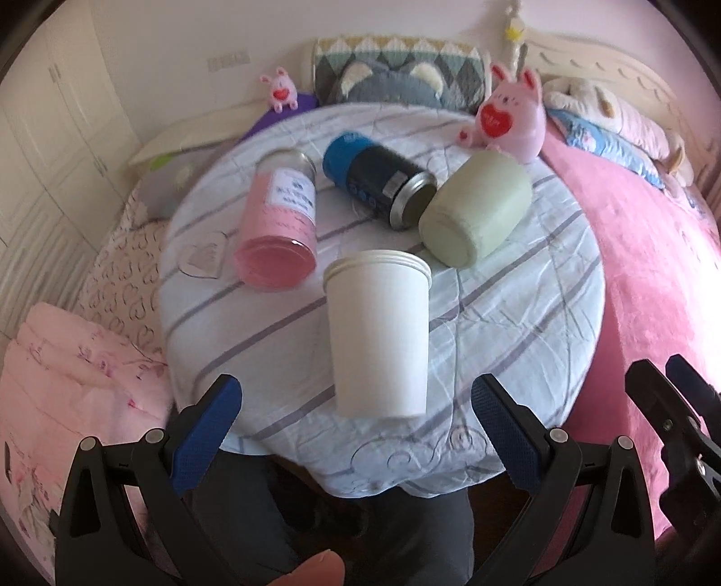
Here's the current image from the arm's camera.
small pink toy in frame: true
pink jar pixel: (x=280, y=230)
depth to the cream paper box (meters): cream paper box not visible
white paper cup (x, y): (x=379, y=334)
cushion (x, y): (x=399, y=75)
